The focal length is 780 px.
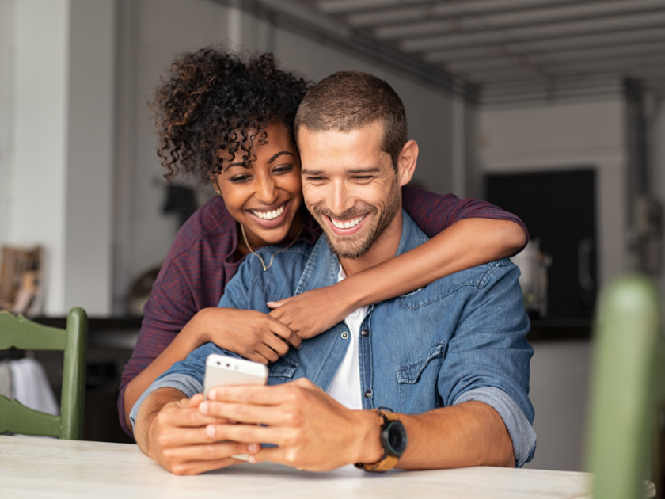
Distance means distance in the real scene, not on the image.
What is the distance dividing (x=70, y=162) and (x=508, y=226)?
3001 millimetres

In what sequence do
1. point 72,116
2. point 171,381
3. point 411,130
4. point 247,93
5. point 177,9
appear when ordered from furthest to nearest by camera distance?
1. point 411,130
2. point 177,9
3. point 72,116
4. point 247,93
5. point 171,381

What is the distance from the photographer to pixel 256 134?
169 cm

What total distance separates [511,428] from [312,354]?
1.49ft

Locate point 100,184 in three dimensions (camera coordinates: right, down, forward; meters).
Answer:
(-1.24, -0.35, 4.15)

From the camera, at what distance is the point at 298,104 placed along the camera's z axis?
1.79 meters

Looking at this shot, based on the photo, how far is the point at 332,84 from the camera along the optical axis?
5.00 feet

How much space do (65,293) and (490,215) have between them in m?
2.90

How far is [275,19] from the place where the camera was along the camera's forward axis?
18.4 ft

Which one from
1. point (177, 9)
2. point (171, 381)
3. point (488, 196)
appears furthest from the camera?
point (488, 196)

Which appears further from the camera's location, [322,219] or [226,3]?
[226,3]

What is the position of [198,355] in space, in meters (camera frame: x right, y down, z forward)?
(-0.26, 0.20, 1.50)

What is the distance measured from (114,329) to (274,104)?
2023 millimetres

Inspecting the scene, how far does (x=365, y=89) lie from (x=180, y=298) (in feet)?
2.35

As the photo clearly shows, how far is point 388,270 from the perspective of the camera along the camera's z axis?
149 cm

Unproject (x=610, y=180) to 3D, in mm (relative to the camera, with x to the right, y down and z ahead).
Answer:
(2755, -686, 7724)

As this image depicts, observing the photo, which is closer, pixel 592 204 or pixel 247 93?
pixel 247 93

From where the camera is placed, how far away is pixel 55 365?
3376 mm

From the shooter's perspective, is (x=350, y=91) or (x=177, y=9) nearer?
(x=350, y=91)

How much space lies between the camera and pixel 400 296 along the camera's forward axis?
1526 millimetres

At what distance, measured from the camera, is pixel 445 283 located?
1.49 meters

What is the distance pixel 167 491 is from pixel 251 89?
1.05 meters

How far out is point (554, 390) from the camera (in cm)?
301
